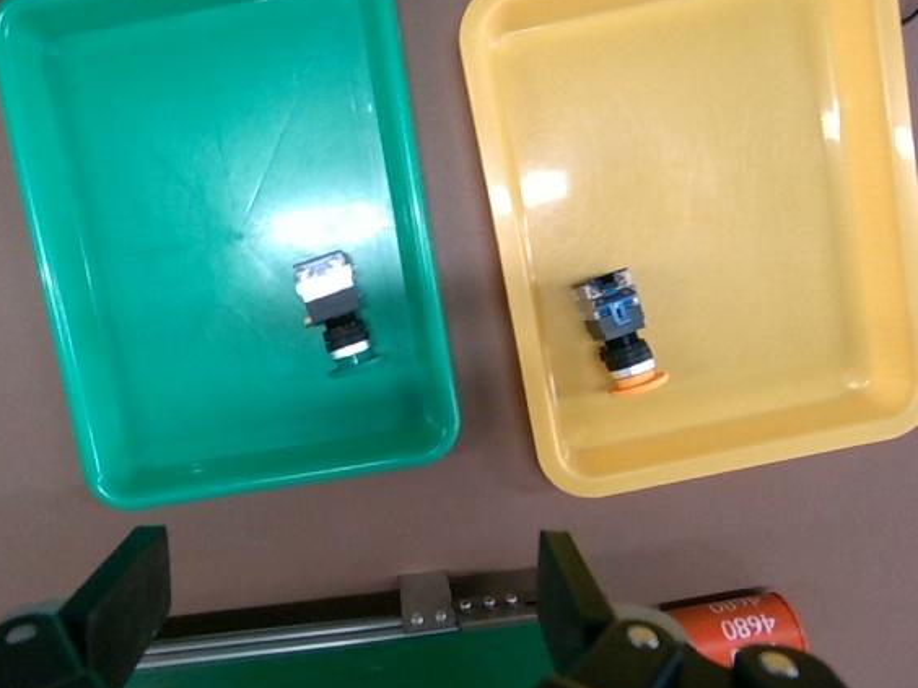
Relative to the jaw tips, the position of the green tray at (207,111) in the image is higher.
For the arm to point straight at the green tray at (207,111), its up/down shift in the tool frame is 16.6 centimetres up.
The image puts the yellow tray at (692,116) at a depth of 41.2 centimetres.
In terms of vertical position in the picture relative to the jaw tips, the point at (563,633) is further down.
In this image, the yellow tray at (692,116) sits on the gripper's right.
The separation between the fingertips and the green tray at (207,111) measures 33.8 centimetres.
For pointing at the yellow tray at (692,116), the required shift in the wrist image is up.
